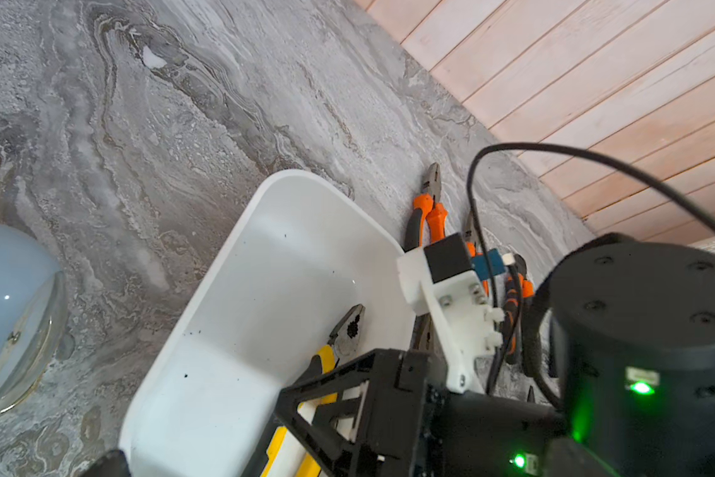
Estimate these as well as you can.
sideways move to the white storage box at (307, 256) (inches) = 1.2 to the left
depth to the white storage box at (307, 256) (inches) = 15.2
